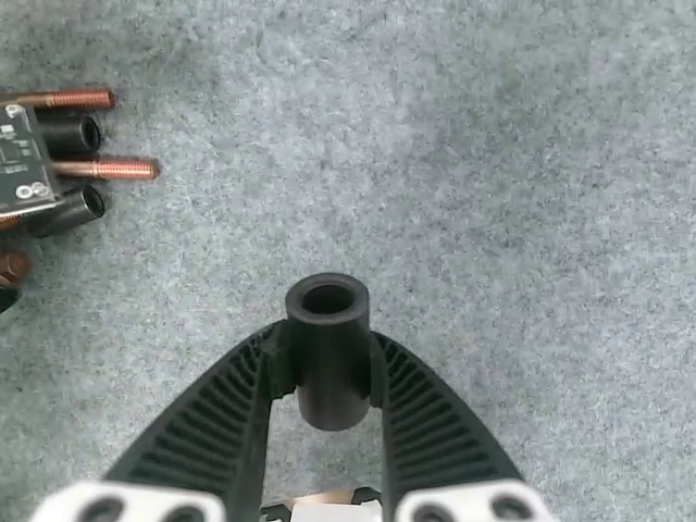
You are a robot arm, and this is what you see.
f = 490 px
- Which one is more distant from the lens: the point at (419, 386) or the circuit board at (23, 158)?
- the circuit board at (23, 158)
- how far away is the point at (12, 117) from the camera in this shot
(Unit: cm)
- 23 cm
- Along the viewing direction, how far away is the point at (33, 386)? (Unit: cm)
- 27 cm
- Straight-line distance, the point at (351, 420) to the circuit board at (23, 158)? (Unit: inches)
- 8 in
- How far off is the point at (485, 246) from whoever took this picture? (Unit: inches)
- 10 in
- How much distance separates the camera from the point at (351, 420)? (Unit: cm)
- 13 cm
